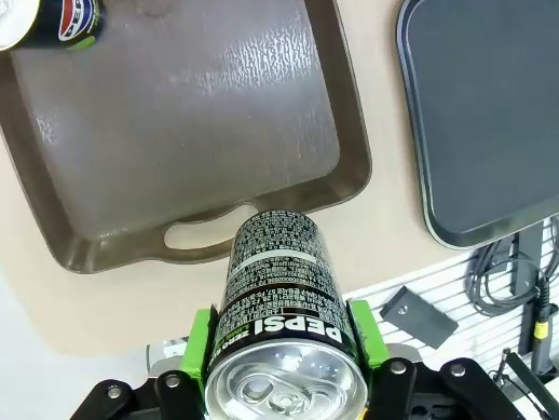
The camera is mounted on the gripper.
<question>Can you tell how far the surface at column 367, row 96 is from the camera? Roughly is fine.</question>
<answer>32 cm.</answer>
<question>Tell me the distance from the camera to the surface at column 106, row 175. Roughly is fine.</question>
<answer>31 cm.</answer>
<question>What's the z-distance of the surface at column 174, row 249 from the camera? Roughly is fine.</question>
<answer>33 cm.</answer>
<question>What's the range from the camera to the surface at column 24, row 248? Roughly is fine.</question>
<answer>33 cm.</answer>
